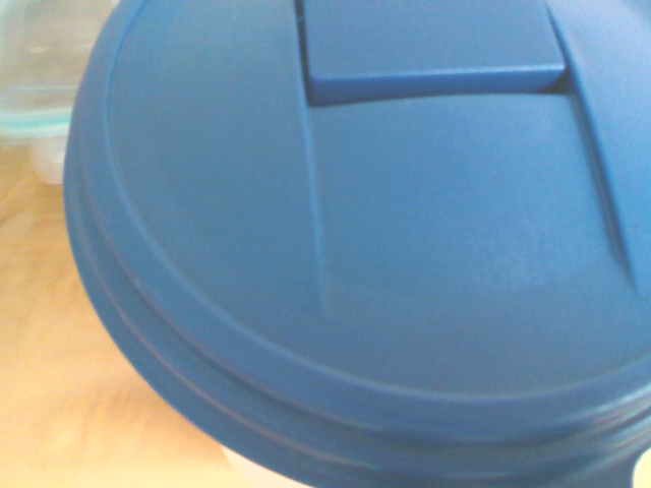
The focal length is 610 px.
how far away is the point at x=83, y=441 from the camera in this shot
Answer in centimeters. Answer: 31.2
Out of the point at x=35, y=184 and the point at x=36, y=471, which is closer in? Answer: point at x=36, y=471
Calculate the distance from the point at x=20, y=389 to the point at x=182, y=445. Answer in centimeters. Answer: 8.9
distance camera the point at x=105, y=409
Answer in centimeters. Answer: 31.9
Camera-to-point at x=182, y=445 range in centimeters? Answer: 31.6
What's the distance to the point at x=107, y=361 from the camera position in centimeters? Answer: 33.4
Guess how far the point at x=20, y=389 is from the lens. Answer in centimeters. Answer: 32.1
